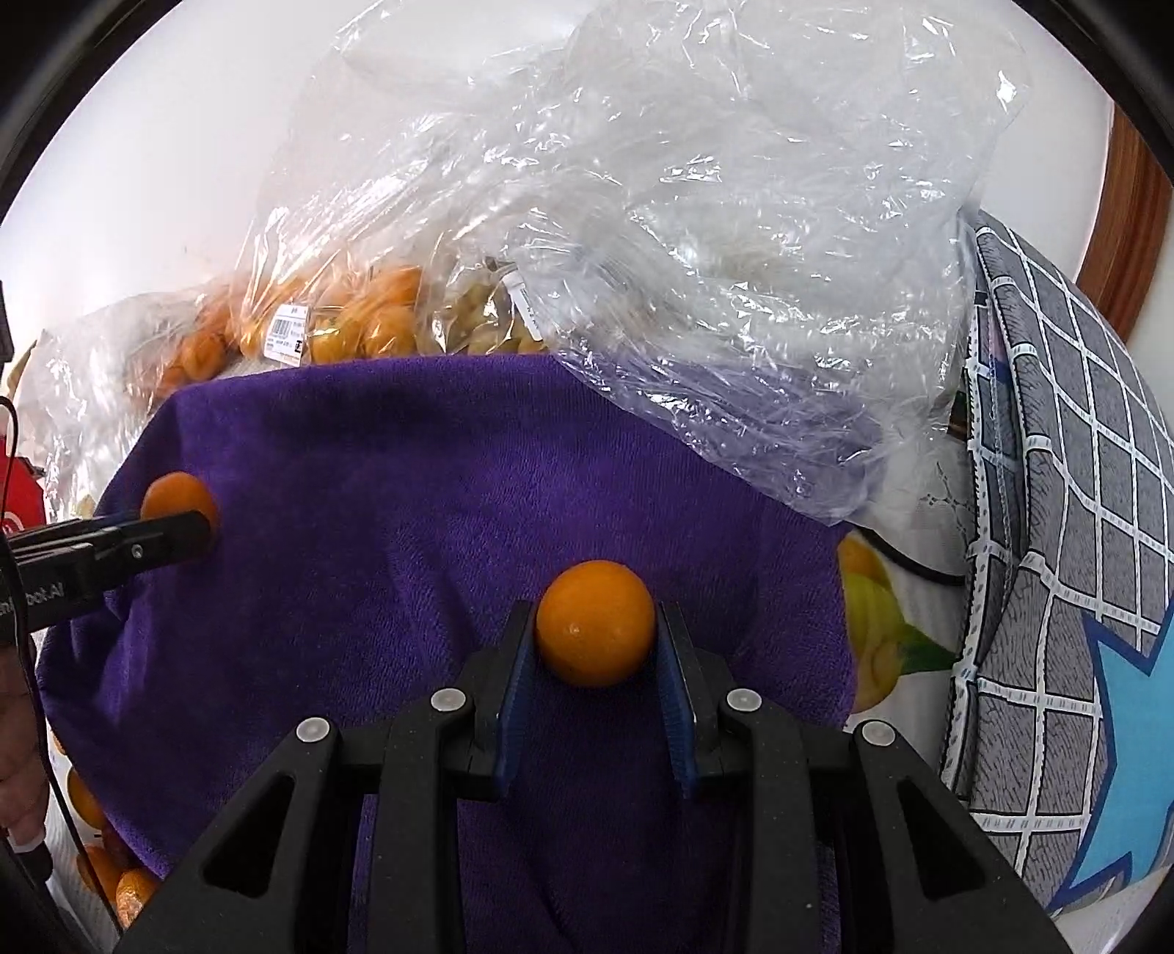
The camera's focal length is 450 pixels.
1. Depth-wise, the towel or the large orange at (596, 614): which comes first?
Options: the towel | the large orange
the large orange
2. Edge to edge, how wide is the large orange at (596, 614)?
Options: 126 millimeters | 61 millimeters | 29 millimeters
29 millimeters
